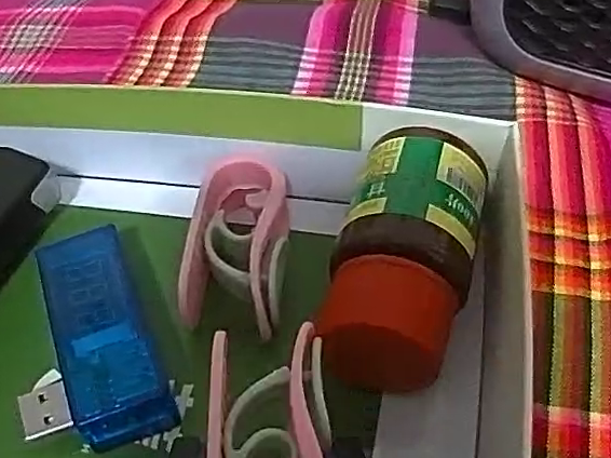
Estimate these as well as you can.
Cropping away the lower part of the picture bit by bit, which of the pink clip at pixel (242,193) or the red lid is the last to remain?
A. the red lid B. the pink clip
B.
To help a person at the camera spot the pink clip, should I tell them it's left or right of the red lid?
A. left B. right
A.
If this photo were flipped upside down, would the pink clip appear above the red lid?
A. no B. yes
A.
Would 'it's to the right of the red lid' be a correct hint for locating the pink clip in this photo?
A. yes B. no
B.
